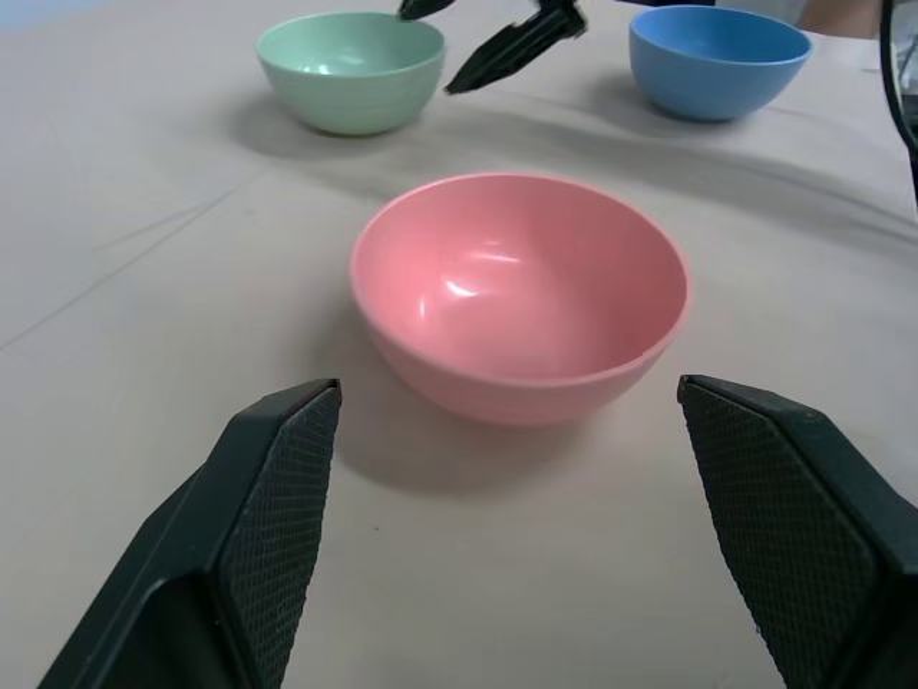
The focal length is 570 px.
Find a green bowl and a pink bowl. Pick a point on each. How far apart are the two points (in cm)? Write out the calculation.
Green bowl: at (377, 92), depth ~ 36.0 cm
Pink bowl: at (521, 297), depth ~ 27.5 cm
Difference across the image ~ 16.2 cm
Depth difference = 36.0 - 27.5 = 8.5 cm
Distance = sqrt(difference across the image**2 + depth difference**2) = sqrt(16.2**2 + 8.5**2) = 18.3 cm
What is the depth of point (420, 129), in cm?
40.8
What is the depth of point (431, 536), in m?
0.200
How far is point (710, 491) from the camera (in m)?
0.092
